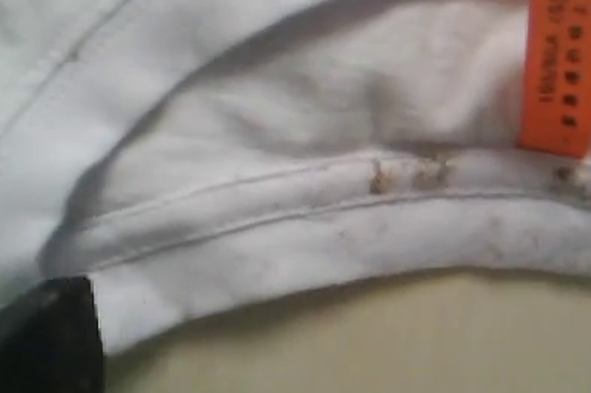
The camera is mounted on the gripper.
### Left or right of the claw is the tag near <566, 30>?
I'm going with right.

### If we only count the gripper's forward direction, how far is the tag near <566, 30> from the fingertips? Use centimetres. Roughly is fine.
3cm from the fingertips.

